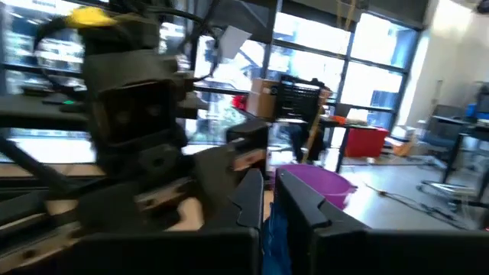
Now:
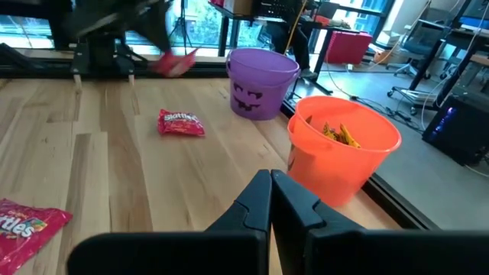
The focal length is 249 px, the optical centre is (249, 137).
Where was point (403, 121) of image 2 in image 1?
[444, 220]
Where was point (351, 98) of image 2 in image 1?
[379, 193]
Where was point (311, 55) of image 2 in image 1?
[328, 149]
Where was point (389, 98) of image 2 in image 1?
[421, 193]
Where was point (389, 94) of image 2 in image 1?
[419, 188]
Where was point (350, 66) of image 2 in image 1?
[371, 159]
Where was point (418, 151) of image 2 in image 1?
hidden
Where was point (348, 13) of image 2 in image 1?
[359, 110]
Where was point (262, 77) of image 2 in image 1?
hidden
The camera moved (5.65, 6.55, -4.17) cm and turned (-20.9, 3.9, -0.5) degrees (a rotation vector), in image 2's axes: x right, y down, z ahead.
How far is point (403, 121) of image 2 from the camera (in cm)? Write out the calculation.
In image 1: (444, 220)
Lens distortion: small
Corrected for the turn = (444, 220) rotated by (20.9, -3.9, 0.5) degrees = (409, 126)
Disparity in x = 409 - 403 = 6 px, too small to triangulate
Estimated depth: about 285.4 cm
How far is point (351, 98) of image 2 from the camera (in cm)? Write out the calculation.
In image 1: (379, 193)
Lens distortion: small
Corrected for the turn = (379, 193) rotated by (20.9, -3.9, 0.5) degrees = (356, 102)
Disparity in x = 356 - 351 = 5 px, too small to triangulate
Estimated depth: about 315.8 cm
